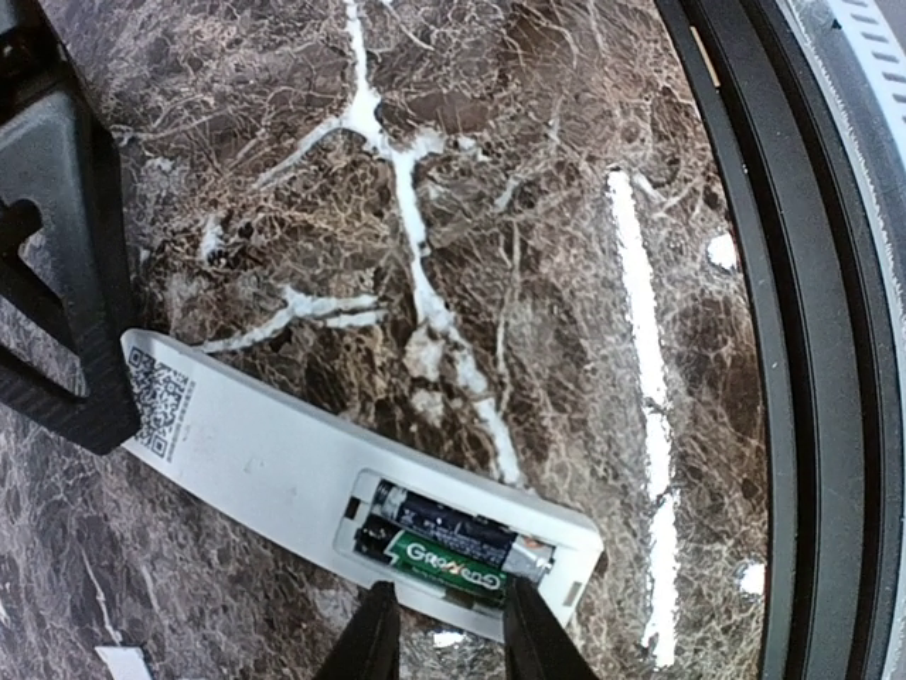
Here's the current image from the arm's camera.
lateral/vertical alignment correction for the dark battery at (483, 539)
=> Lining up the fingers on the dark battery at (483, 539) means moving them 0.3 in right and 0.0 in up.
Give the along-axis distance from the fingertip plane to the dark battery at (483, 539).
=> Depth-wise, along the approach, the dark battery at (483, 539) lies in front of the fingers by 0.7 in.
